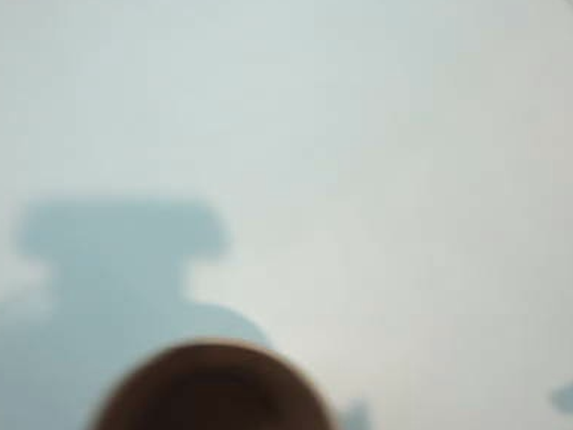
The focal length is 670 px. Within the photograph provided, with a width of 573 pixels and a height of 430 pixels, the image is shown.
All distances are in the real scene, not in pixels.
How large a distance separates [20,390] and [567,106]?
0.313 metres

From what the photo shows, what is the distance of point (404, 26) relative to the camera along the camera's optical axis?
0.365 metres

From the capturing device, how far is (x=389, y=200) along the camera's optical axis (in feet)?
1.133

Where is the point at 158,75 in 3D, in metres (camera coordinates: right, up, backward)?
(-0.062, 0.068, -0.342)

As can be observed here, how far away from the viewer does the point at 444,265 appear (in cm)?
34.2

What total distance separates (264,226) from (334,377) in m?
0.081

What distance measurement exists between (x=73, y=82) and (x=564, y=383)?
28.6cm

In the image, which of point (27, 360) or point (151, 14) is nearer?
point (27, 360)

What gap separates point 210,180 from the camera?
0.336m

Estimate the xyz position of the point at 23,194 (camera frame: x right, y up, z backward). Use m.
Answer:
(-0.119, 0.009, -0.323)

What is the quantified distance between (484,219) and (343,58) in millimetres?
112

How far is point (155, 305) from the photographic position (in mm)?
321

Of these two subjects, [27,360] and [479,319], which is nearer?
[27,360]

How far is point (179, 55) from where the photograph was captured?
0.345 m

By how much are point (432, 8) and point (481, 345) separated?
0.602ft

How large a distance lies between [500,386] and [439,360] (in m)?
0.035

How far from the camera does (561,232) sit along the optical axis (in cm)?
35.4

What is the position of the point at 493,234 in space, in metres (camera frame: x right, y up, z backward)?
(0.109, -0.010, -0.349)

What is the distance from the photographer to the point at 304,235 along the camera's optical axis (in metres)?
0.336

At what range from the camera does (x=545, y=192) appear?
0.357 m
